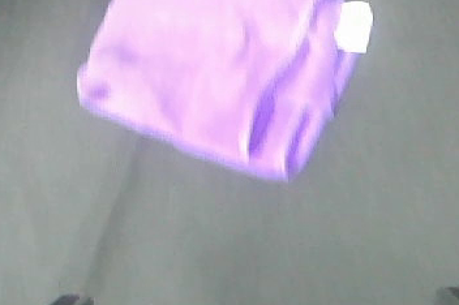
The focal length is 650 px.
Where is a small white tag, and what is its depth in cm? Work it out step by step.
Pixel: (354, 29)
Edges: (348, 51), (359, 1)
Span in pixels = √((359 - 348)² + (51 - 1)²) = 51 px
True span ≈ 3.4 cm
Depth = focal length · true span / span in pixels = 650 · 3.4 / 51 = 43.3 cm
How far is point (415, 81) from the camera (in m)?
0.42
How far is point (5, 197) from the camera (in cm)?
47.9
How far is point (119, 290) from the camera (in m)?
0.45
